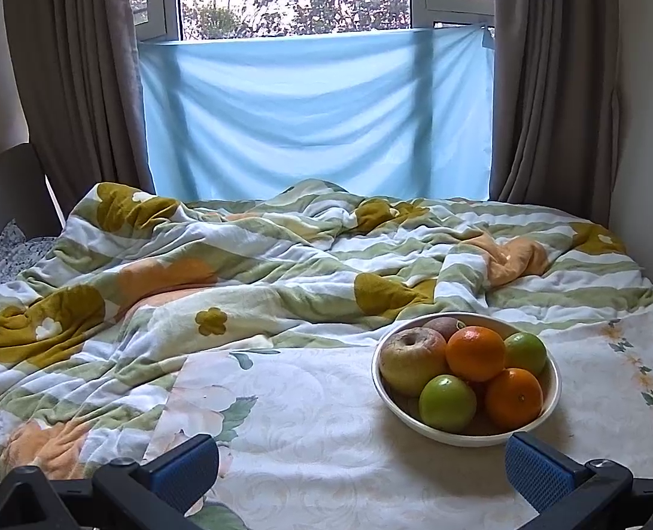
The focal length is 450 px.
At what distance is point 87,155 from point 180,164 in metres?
0.378

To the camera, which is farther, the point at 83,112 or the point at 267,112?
the point at 267,112

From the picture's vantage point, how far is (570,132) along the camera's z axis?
4.426 ft

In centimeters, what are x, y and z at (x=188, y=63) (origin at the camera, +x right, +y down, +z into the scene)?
(-51.0, -75.8, 147.8)

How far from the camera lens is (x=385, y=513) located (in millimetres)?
321

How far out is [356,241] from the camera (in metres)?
1.214

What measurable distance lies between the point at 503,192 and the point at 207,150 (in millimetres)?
1105

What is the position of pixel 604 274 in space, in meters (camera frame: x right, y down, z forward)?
(0.677, 0.002, 0.947)

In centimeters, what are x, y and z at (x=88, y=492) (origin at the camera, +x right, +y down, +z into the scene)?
(-5.6, 4.9, 8.1)

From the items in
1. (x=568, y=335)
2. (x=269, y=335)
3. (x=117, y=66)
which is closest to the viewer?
(x=568, y=335)

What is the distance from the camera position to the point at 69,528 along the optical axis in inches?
2.32

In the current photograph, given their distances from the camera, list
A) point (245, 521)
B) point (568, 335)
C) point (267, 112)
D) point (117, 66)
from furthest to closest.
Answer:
1. point (267, 112)
2. point (117, 66)
3. point (568, 335)
4. point (245, 521)

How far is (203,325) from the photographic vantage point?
33.38 inches

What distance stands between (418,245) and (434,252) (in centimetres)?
6.8

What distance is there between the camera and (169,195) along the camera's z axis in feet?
5.538

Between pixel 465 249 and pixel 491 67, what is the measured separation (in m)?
0.867

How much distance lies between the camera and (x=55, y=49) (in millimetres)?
1237

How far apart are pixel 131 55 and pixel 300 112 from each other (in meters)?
0.644

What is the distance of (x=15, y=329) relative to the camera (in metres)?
0.830

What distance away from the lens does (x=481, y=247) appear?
1031 mm

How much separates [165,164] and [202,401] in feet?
4.568

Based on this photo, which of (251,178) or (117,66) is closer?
(117,66)
